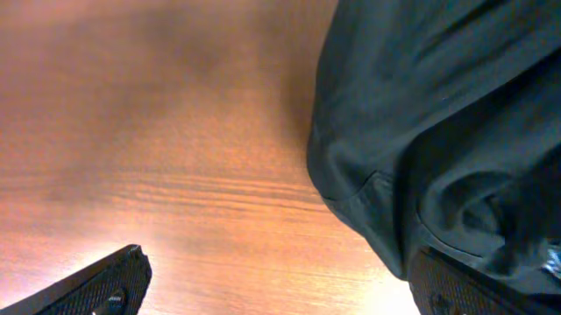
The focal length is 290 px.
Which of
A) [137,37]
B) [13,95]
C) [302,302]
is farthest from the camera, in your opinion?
[13,95]

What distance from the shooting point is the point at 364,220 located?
0.741 feet

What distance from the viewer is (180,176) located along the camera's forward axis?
366 millimetres

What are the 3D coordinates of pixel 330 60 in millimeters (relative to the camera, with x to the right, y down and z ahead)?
(36, -67, 198)

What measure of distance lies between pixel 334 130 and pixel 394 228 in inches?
3.79

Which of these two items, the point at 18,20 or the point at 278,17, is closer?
the point at 278,17

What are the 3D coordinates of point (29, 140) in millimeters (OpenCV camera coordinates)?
(-380, -25, 430)

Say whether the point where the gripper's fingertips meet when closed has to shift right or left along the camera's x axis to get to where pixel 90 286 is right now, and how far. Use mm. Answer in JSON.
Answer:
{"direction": "left", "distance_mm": 45}

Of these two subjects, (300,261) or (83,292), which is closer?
(83,292)

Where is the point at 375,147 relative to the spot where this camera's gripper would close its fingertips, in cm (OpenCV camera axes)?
(7.1, -4.2, 11.1)

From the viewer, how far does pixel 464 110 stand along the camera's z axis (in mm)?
188

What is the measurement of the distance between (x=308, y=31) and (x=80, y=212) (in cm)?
39.5

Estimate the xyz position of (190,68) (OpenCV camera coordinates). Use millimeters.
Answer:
(-116, -117, 378)

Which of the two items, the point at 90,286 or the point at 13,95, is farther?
the point at 13,95

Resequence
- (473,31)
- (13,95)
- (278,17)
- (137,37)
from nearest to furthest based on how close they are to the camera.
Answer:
(473,31)
(278,17)
(137,37)
(13,95)

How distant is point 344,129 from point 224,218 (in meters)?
0.21

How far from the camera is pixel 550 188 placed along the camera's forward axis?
17.1cm

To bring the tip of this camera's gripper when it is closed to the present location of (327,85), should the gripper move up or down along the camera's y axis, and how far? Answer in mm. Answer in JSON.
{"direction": "up", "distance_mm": 85}

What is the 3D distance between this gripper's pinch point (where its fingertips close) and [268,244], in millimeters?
247

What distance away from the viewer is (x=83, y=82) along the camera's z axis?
1.366 feet

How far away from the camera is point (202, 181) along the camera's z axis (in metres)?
0.36

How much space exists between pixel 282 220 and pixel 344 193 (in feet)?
0.42

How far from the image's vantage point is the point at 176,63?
15.09 inches

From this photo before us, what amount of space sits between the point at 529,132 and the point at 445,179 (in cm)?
5.3

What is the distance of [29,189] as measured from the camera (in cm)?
42.2

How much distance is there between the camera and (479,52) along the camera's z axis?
0.17m

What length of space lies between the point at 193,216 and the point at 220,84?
0.564 feet
